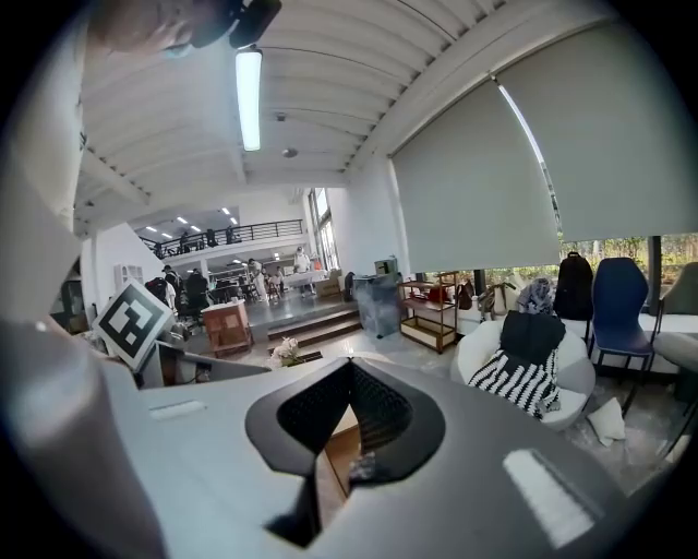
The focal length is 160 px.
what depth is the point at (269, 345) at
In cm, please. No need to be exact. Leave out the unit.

217

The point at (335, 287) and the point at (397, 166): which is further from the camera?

point at (335, 287)

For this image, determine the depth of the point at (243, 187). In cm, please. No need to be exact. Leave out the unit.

235

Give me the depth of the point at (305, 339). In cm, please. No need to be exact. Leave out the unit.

225

